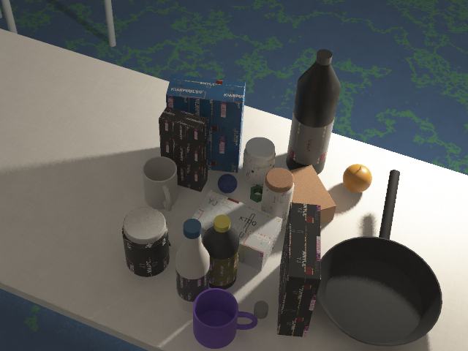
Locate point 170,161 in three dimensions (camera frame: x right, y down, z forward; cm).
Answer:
(-13.4, -2.8, 139.4)

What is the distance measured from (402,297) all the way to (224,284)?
347 millimetres

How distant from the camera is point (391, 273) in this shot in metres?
1.326

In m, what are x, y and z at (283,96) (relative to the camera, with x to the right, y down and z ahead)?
(0.194, -0.312, 2.619)

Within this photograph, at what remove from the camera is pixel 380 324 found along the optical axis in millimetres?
1249

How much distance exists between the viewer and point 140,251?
4.033 feet

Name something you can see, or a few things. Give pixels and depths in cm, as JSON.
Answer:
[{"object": "bottle", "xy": [191, 266], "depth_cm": 114.4}]

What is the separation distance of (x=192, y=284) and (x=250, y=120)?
549mm

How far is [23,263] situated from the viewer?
1.310 meters

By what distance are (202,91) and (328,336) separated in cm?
53.8

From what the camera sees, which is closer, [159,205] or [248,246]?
[248,246]

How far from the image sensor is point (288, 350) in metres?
1.210

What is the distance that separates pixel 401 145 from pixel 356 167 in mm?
1090

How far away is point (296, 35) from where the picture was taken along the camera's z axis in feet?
9.461

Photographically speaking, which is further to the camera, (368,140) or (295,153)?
(368,140)

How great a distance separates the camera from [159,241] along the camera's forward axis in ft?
4.034

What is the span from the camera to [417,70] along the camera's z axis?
275.9 centimetres

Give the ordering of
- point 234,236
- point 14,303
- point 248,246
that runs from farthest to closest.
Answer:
point 14,303, point 248,246, point 234,236
